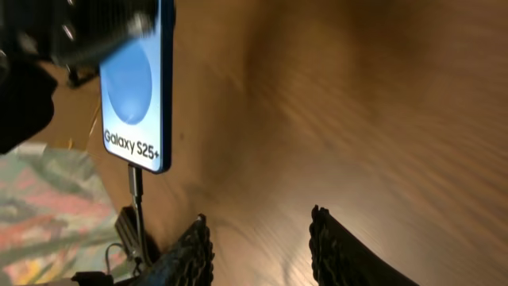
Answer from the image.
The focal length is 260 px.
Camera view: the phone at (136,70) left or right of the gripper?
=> left
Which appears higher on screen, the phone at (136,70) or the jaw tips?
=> the phone at (136,70)
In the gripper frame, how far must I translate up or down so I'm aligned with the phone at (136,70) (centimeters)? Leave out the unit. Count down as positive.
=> -4.6
